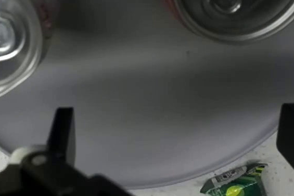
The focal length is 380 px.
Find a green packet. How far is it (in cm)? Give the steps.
Pixel: (237, 186)
Edge pixels: (203, 184), (262, 180)
Size in pixels = sqrt((262 - 203)^2 + (184 - 180)^2) = 59 px
True size ≈ 4.6 cm
Distance = focal length * true size / size in pixels = 380 * 4.6 / 59 = 29.6 cm
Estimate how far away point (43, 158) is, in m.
0.113
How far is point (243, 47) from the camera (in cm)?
26.4
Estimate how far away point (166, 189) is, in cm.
32.6
